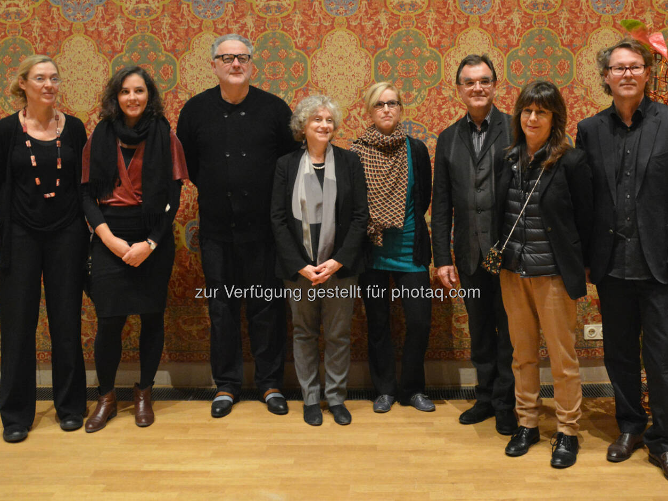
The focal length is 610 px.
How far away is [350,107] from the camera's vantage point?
11.4ft

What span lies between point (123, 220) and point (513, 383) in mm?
2017

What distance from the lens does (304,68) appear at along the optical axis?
11.4 ft

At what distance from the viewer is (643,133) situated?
8.03 ft

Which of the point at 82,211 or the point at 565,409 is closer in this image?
the point at 565,409

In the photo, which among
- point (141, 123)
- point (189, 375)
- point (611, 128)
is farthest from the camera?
point (189, 375)

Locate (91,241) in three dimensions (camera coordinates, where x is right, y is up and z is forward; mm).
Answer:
(-1202, 42, 3054)

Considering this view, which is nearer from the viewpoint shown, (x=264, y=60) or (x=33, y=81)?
(x=33, y=81)

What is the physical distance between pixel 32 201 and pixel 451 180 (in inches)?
78.1

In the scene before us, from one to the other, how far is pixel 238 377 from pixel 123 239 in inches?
37.7

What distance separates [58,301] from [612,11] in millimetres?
3304

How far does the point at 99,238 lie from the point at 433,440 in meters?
1.85

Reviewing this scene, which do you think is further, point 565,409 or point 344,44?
point 344,44

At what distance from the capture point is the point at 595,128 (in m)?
2.57

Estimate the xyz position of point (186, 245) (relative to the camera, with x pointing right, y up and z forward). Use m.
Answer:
(-0.87, 0.03, 3.60)

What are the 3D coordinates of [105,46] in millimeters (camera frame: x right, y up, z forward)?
(-1308, 1169, 3521)

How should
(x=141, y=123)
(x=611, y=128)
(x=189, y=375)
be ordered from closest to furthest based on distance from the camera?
1. (x=611, y=128)
2. (x=141, y=123)
3. (x=189, y=375)

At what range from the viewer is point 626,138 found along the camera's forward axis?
2.49m

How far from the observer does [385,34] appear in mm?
3439

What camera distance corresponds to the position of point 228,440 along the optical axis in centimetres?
286

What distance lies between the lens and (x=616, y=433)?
280 cm

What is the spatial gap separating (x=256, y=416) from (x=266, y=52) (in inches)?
78.8

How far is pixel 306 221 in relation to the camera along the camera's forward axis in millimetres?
2964
